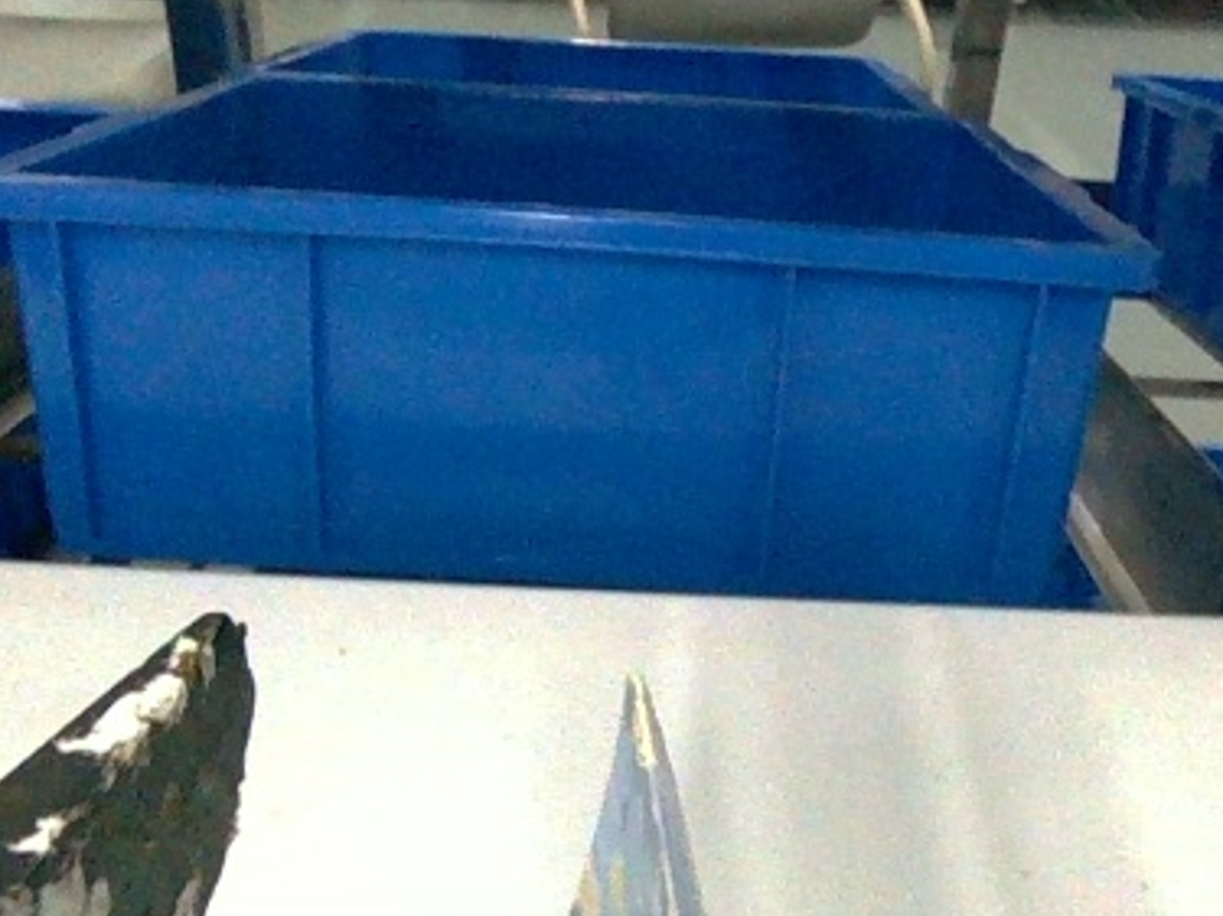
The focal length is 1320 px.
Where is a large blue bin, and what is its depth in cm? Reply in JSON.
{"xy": [366, 327], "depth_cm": 52.0}
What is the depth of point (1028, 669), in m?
0.466
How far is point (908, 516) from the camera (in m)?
0.554
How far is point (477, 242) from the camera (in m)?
0.504
